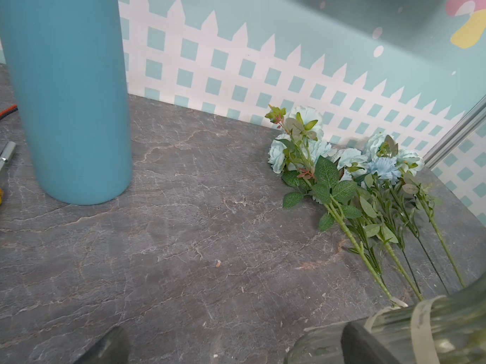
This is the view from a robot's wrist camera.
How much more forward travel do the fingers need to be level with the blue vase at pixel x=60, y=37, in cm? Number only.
13.1
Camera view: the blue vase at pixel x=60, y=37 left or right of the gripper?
left
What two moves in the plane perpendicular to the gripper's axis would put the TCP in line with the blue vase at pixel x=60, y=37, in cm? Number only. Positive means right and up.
(-11.9, 11.1)
